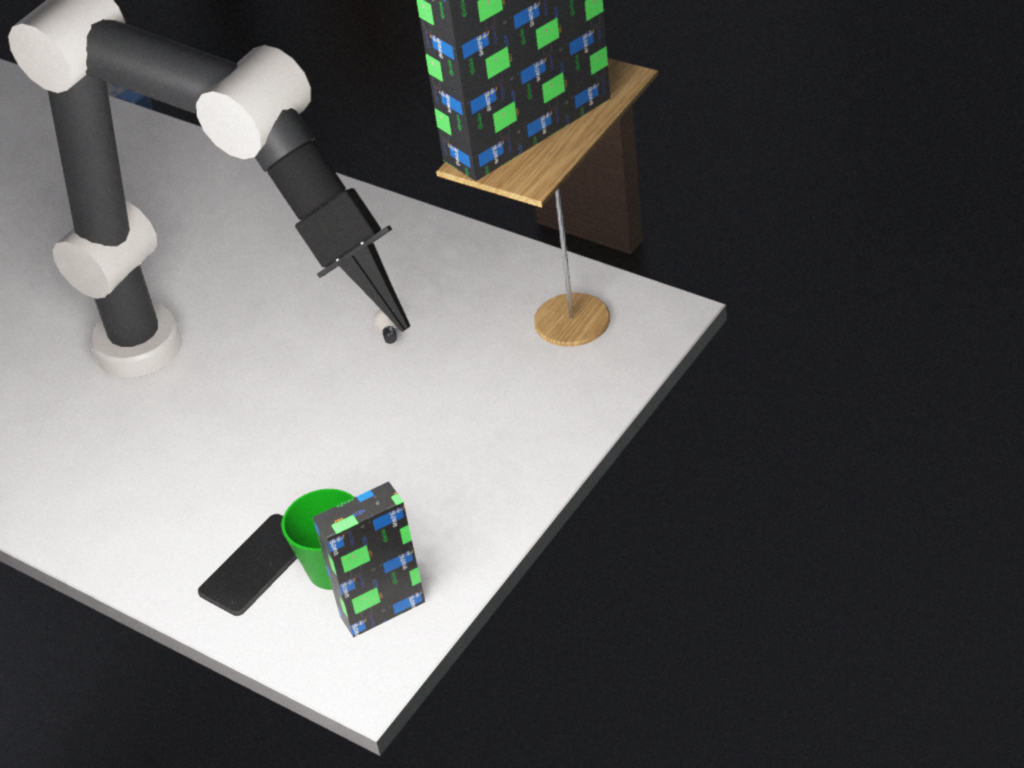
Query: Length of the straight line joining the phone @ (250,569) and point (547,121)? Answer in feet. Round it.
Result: 2ft
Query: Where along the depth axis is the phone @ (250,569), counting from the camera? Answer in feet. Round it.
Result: 7ft
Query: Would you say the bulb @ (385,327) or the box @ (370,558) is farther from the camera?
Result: The bulb
